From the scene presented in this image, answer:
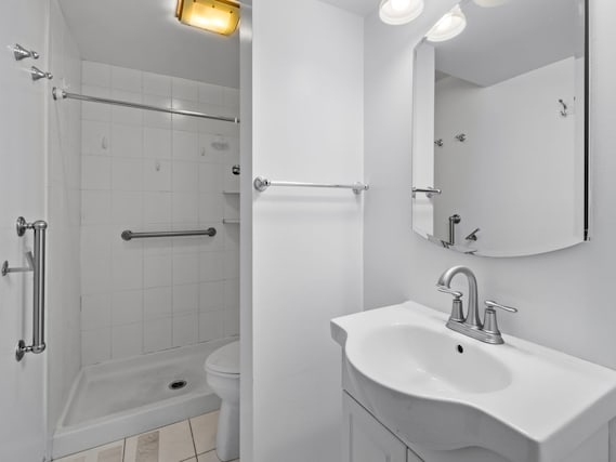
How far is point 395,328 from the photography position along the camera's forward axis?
3.02 feet

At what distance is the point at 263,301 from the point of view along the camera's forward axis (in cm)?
115

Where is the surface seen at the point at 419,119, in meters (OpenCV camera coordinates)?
(0.42, -0.42, 1.09)

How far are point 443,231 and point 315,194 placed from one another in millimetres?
531

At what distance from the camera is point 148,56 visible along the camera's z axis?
2011mm

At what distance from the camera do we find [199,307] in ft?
8.01

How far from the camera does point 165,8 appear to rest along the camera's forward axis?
1531mm

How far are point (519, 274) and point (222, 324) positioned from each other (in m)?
2.28

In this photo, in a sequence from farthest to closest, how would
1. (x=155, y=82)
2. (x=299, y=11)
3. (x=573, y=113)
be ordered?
(x=155, y=82) > (x=299, y=11) > (x=573, y=113)

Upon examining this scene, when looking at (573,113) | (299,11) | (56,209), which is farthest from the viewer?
(56,209)

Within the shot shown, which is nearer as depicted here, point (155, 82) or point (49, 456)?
point (49, 456)

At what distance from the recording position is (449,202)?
3.28 feet

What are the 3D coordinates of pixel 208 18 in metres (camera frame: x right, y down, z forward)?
(-0.51, -1.09, 1.54)

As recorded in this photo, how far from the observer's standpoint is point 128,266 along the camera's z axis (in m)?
2.21

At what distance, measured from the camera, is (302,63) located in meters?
1.21

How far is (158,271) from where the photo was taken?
2299mm

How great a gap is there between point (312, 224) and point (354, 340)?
21.9 inches

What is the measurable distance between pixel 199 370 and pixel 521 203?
2255 mm

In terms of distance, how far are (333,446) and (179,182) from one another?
2017mm

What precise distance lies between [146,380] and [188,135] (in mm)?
1803

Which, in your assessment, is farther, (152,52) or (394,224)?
(152,52)

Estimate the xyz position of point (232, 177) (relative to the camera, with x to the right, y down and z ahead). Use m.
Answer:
(-0.61, -0.43, 2.44)

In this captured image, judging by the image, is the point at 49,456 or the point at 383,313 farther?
the point at 49,456
